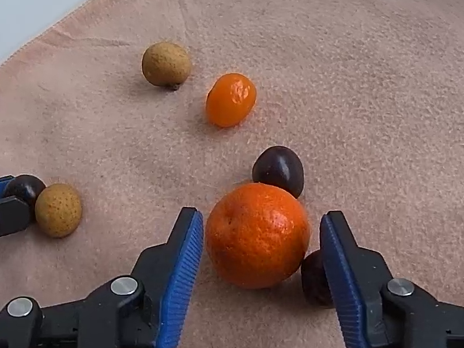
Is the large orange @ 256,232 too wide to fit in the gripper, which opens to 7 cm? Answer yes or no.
No.
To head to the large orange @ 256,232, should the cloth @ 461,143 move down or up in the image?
Down.
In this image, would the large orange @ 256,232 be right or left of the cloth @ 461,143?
Left.
